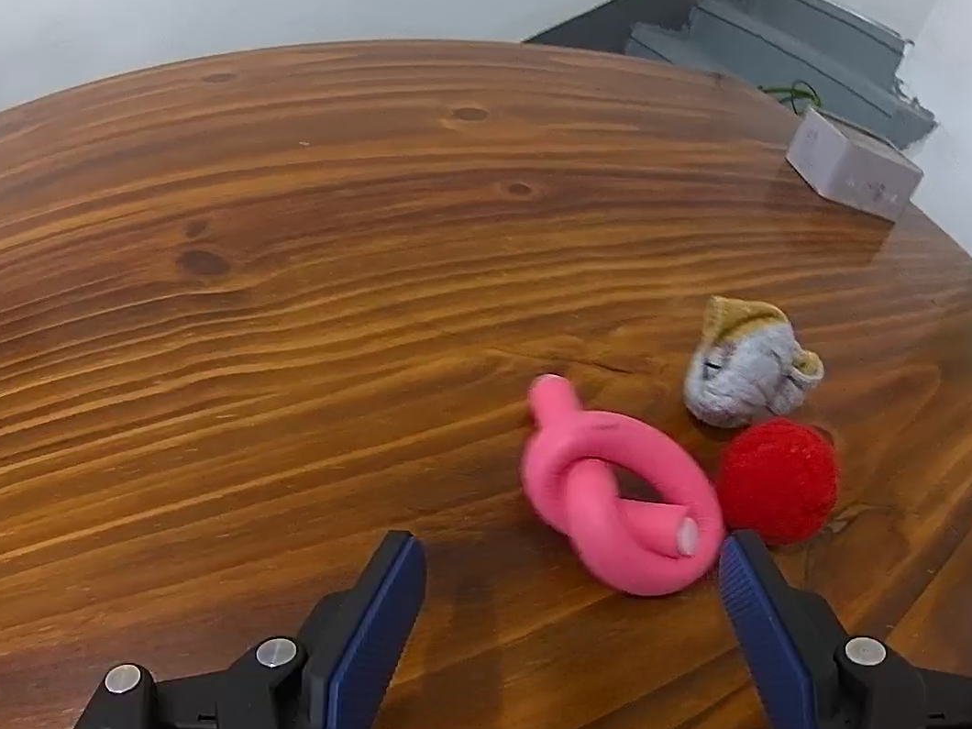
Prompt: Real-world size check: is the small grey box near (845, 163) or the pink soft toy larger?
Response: The small grey box.

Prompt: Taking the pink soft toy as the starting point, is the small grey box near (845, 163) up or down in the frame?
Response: Up.

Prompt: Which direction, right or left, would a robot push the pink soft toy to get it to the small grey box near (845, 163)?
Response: Right.

